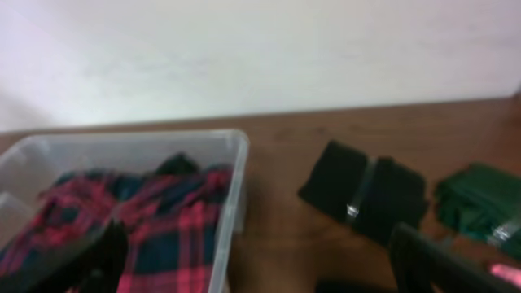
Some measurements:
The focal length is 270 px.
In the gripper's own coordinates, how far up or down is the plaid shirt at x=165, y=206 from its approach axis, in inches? 5.4 inches down.
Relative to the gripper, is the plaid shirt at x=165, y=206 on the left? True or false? True.
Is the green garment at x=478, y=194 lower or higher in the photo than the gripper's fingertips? Higher.
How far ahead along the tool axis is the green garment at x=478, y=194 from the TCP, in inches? 9.0 inches.
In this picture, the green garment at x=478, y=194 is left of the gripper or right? Right.
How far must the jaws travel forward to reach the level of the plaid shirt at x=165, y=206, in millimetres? 198 millimetres.
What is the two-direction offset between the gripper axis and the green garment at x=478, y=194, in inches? 11.8 inches right; 5.5 inches down.
